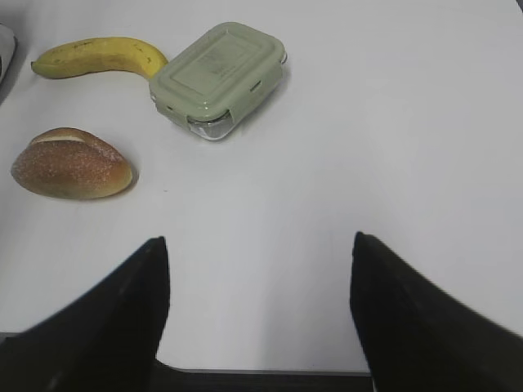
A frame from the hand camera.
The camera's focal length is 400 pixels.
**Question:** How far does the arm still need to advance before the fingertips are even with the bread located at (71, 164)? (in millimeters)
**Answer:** 245 millimeters

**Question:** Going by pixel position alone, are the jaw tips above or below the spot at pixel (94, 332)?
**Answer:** above

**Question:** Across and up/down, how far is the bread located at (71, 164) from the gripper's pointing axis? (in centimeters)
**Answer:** 16.6 centimeters to the left, 6.5 centimeters down

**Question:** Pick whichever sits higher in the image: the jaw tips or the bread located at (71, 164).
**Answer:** the bread located at (71, 164)

